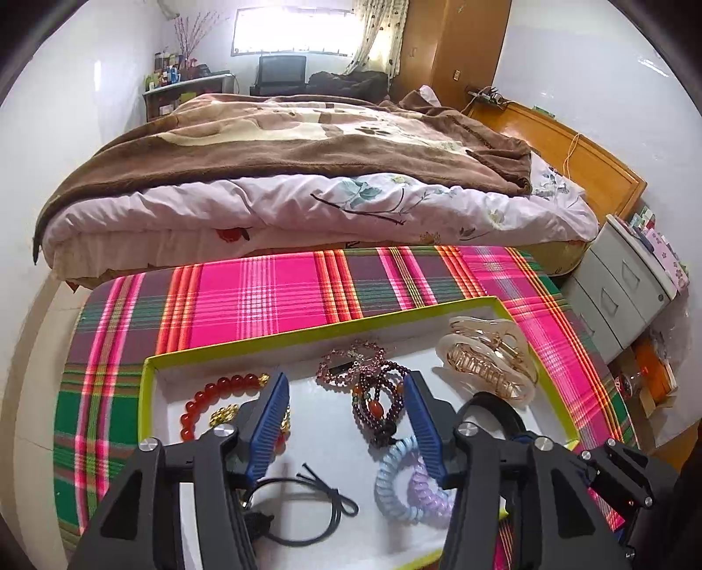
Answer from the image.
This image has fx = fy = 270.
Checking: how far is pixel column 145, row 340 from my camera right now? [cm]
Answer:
17.4
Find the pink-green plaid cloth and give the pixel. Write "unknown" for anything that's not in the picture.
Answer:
column 281, row 294
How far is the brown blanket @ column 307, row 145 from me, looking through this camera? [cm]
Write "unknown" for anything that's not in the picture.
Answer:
60.3
